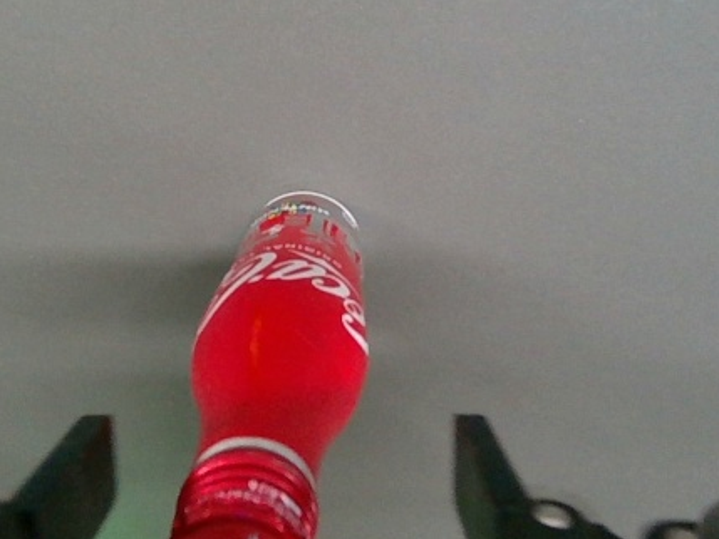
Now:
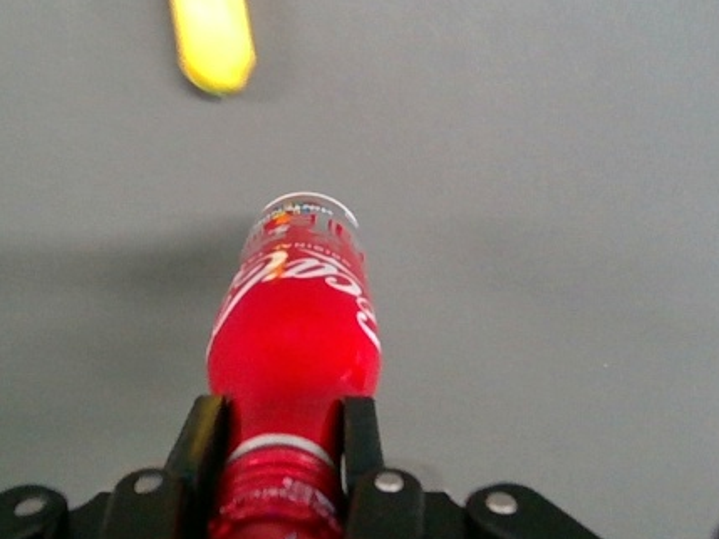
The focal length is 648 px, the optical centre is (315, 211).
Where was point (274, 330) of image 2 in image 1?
moved
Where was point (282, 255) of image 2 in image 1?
moved
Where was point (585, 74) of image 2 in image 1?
out of view
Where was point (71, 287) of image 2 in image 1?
out of view
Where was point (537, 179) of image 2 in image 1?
out of view
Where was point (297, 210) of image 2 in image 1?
moved
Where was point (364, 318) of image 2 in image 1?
moved
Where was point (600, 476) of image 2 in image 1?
out of view
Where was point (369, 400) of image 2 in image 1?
on the gripper
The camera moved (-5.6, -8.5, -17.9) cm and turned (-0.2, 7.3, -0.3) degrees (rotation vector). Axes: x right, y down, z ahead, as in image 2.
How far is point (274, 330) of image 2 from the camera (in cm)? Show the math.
Match in image 1: it moved, so can't triangulate
Estimated depth ≈ 15.7 cm
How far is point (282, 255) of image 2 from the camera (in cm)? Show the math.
Match in image 1: it moved, so can't triangulate
Estimated depth ≈ 19.0 cm
